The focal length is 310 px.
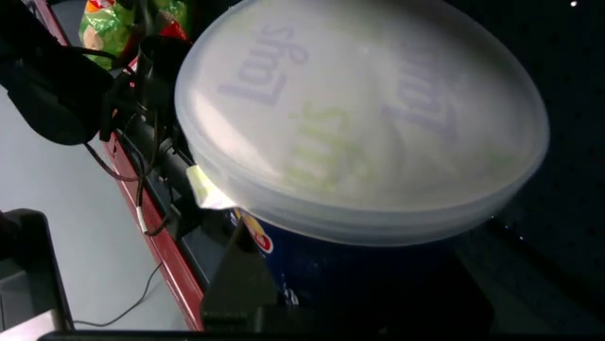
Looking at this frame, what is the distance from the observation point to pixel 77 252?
4.392 feet

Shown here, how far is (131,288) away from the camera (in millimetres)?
1242

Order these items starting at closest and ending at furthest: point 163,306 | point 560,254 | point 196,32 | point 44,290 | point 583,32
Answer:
point 583,32 → point 560,254 → point 44,290 → point 196,32 → point 163,306

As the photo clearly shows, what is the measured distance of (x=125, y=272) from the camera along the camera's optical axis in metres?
1.282

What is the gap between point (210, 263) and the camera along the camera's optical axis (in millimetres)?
373

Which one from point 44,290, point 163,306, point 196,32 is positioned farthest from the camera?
point 163,306

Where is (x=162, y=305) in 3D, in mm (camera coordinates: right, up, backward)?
(-543, -525, -1203)

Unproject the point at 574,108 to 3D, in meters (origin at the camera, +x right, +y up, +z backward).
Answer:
(0.248, 0.057, -0.275)

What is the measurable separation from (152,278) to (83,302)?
0.893 ft

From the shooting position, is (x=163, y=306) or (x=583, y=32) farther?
(x=163, y=306)

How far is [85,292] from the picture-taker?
4.063 feet

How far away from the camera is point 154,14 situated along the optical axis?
0.663m

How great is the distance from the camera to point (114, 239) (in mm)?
1373

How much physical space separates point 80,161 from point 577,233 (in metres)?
1.970

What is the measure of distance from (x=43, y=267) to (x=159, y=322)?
0.823 meters

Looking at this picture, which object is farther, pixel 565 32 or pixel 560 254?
pixel 560 254

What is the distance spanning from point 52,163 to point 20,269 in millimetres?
1440

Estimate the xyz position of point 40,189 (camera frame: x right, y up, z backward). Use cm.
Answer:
(-128.8, -9.1, -151.2)

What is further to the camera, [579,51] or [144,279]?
[144,279]

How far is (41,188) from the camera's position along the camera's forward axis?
59.49 inches

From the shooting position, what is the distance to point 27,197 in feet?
4.903

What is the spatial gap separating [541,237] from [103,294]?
144.9cm

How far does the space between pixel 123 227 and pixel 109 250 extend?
4.40 inches
